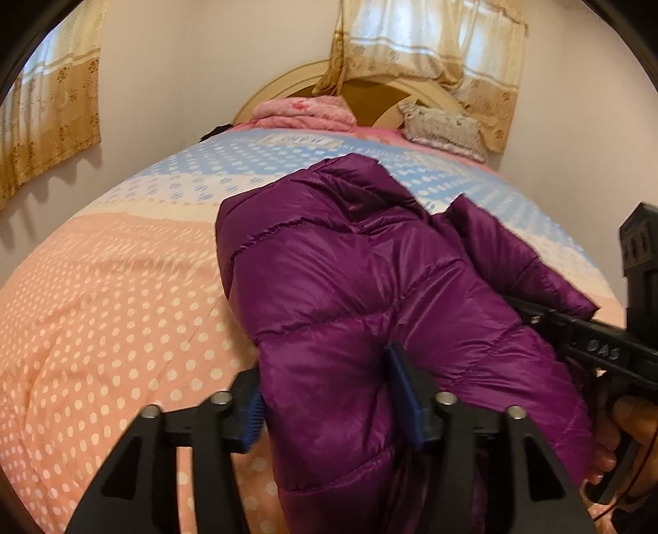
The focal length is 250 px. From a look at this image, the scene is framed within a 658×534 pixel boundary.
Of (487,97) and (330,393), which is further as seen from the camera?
(487,97)

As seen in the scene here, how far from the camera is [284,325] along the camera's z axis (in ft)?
0.351

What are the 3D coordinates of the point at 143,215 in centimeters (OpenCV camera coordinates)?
(-32.1, -11.8, 33.4)

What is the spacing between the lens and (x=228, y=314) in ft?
0.682

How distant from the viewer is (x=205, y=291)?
225 mm

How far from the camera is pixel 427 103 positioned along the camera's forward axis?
129.6 cm

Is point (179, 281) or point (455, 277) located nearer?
point (455, 277)

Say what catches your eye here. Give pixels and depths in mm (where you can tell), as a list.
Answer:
- pink quilt (304, 111): 1081 mm
- bed (103, 312)

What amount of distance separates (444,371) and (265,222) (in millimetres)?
115

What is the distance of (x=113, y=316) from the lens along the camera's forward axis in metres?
0.179

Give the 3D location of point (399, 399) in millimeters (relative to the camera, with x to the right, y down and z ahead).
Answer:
(26, 44, 88)

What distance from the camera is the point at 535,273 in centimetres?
14.1

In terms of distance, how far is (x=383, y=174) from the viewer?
0.536 feet

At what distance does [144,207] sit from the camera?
356mm

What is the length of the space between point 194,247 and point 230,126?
1684mm

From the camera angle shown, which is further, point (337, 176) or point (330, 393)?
point (337, 176)

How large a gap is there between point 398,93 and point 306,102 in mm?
682

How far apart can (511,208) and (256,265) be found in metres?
0.794
